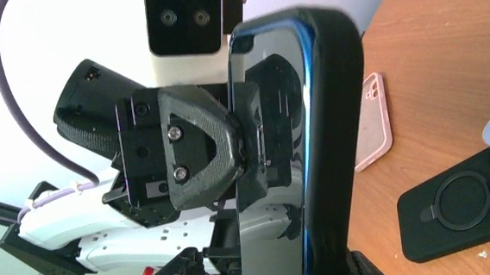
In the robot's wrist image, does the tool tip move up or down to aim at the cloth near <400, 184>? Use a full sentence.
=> I'd need a view that shows the cloth, and this one doesn't.
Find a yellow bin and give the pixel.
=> I don't see the yellow bin anywhere in the frame.
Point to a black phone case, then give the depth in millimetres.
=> <334, 158>, 71 mm
